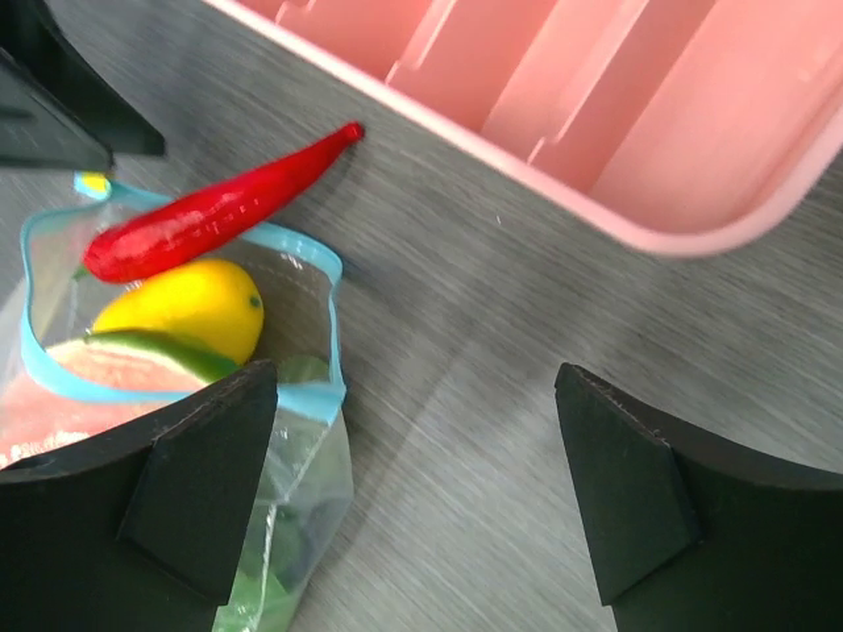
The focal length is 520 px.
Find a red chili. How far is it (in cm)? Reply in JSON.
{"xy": [160, 240], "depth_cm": 24.4}
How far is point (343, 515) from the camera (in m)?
0.254
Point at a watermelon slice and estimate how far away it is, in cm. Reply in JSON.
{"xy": [136, 361], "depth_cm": 20.1}
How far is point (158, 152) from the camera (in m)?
0.308
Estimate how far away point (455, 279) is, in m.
0.243
